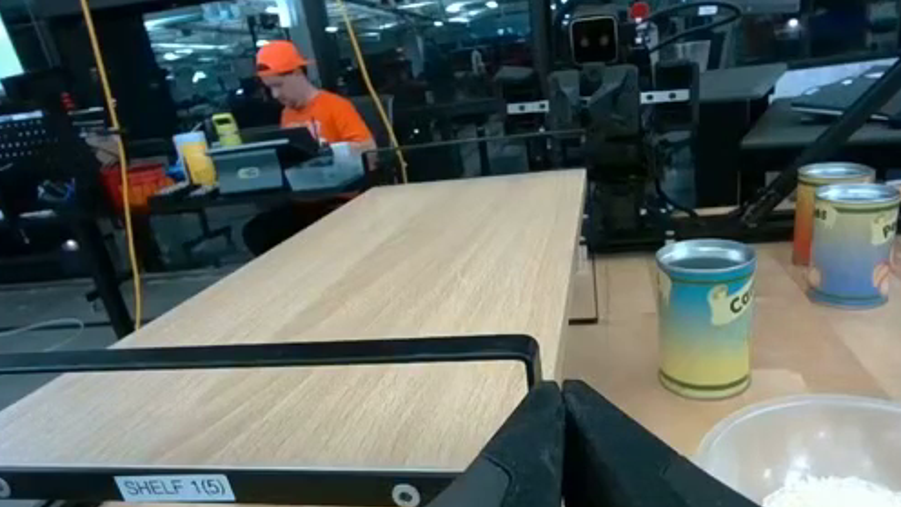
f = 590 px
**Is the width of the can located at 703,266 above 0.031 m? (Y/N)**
Y.

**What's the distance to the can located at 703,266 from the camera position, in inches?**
15.7

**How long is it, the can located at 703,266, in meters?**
0.114

